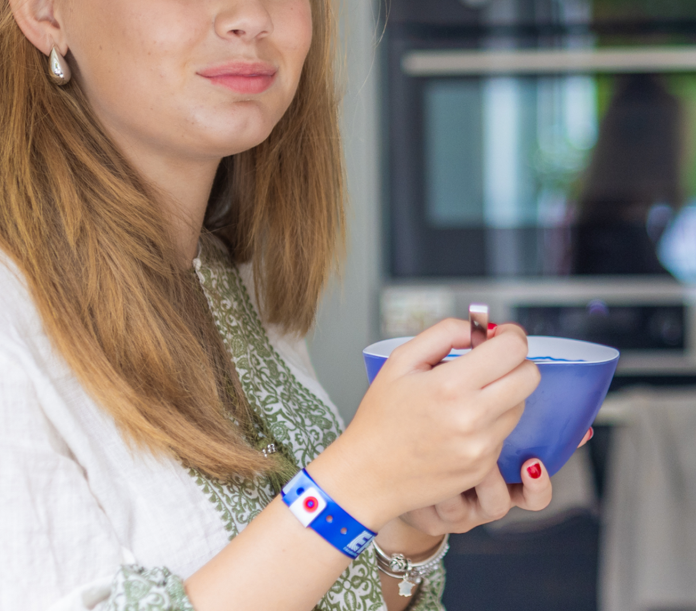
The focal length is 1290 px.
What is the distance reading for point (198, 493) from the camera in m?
0.83

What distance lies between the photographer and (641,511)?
2006 mm

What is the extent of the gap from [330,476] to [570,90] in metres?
1.44

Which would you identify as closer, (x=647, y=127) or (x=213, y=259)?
(x=213, y=259)

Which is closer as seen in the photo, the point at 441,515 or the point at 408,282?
the point at 441,515

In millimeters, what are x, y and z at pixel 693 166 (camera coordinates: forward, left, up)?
(2023, -556, 223)

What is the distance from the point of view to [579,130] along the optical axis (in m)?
2.05

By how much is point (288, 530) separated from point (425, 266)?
143cm

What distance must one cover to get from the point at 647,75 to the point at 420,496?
145 cm

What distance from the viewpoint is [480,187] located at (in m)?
2.09

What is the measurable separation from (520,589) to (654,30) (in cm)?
93

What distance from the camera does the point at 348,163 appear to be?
2121 mm

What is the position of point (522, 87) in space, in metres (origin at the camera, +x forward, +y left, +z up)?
(2.06, -0.28, 0.35)

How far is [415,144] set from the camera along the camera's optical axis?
6.90ft

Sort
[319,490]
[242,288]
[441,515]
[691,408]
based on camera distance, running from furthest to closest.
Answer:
[691,408]
[242,288]
[441,515]
[319,490]

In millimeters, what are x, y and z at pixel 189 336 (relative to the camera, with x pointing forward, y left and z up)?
(901, 108, -21)

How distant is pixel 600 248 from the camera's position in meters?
2.07

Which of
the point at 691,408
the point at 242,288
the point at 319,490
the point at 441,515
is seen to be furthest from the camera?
the point at 691,408

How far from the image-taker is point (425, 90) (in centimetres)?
209

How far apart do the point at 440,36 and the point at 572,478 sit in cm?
74

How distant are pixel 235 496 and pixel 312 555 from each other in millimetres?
154

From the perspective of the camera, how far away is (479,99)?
2074 millimetres

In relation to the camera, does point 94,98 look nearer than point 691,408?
Yes
